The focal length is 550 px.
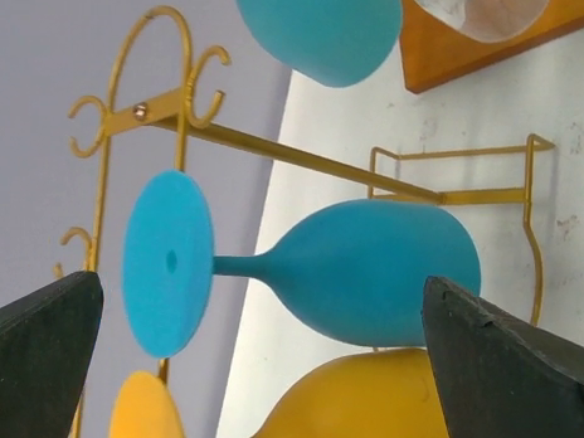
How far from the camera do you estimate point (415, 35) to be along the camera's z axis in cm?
54.2

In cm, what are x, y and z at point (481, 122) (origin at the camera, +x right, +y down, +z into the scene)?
(17.2, -8.8, 50.0)

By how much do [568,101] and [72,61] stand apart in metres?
0.431

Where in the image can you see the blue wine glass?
[379, 275]

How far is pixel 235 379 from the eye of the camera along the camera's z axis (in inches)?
26.25

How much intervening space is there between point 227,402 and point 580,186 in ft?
1.519

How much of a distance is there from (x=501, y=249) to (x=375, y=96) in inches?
8.44

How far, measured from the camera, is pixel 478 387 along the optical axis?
0.107 m

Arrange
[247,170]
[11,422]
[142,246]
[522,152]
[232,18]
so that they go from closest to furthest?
[11,422]
[142,246]
[522,152]
[232,18]
[247,170]

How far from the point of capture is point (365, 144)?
1.918 feet

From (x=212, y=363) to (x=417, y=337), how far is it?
1.489 ft

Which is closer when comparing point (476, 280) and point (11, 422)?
point (11, 422)

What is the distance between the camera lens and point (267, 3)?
1.023 feet

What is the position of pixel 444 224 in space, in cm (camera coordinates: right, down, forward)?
(7.6, 0.3, 27.3)

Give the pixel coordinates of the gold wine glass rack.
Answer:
[302, 154]

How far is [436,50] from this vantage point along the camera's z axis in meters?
0.523

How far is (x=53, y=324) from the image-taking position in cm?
11.7

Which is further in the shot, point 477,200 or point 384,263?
point 477,200

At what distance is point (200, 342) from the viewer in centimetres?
65.8
